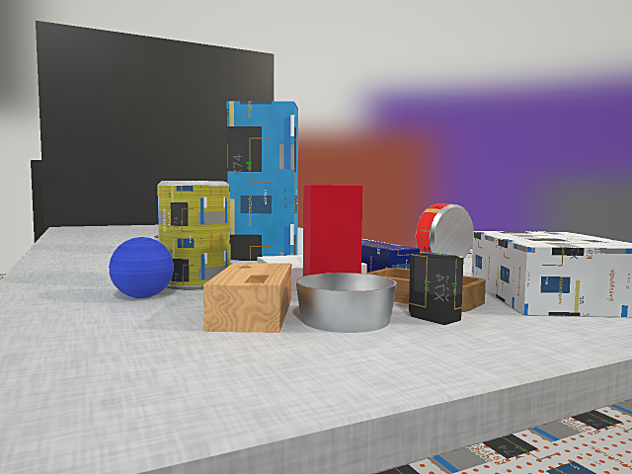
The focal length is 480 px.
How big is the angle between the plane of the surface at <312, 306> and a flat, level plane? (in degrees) 81
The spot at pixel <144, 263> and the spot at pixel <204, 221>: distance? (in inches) 3
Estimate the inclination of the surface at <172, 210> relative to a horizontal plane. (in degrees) 90
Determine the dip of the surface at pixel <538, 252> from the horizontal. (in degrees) 89
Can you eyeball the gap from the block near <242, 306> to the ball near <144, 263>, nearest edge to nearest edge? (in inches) 2
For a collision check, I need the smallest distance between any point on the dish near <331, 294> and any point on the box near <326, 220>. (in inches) 1
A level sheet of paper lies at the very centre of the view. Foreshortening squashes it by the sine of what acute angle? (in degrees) 5
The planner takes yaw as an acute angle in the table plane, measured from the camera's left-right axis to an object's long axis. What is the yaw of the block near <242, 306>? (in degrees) 88
